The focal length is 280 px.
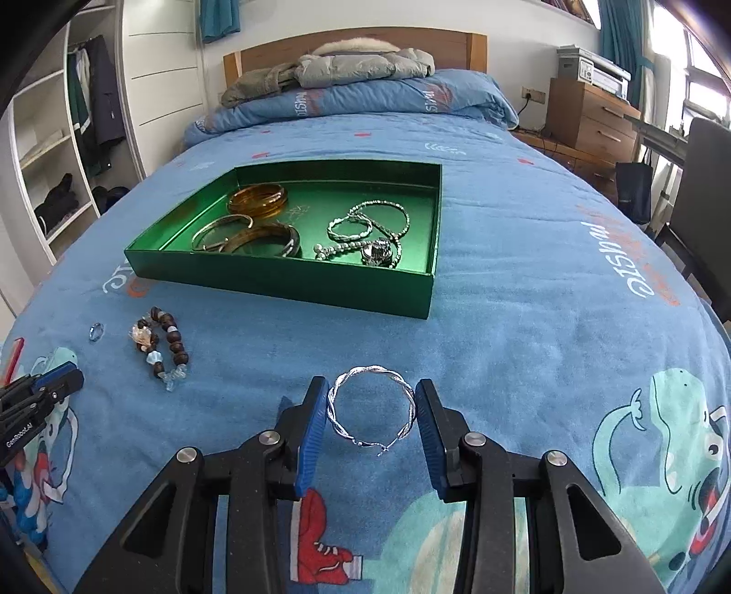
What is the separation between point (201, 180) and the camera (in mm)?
437

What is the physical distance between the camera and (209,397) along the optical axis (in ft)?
0.450

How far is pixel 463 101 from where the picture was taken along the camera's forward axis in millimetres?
900

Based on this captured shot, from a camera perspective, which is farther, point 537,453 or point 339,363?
point 339,363

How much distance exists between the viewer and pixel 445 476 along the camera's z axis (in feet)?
0.210

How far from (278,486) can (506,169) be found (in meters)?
0.531

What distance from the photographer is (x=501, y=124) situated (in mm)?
959

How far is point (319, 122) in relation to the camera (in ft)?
2.650

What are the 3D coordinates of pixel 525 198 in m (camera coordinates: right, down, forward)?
(0.203, -0.151, 0.314)

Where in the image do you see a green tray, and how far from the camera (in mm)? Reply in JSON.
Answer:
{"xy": [283, 279], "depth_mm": 175}

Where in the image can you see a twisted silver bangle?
[371,407]

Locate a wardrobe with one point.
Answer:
(60, 151)

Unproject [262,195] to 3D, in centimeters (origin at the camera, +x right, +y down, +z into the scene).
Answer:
(-13.6, -14.5, 31.2)

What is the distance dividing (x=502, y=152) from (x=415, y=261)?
0.510m

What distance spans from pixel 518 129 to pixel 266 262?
167.1 cm

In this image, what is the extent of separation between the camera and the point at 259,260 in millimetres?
168

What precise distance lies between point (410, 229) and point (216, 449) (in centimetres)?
22.6

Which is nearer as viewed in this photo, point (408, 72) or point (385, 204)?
point (385, 204)

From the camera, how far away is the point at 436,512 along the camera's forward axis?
0.321ft

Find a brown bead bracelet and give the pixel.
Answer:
(162,347)
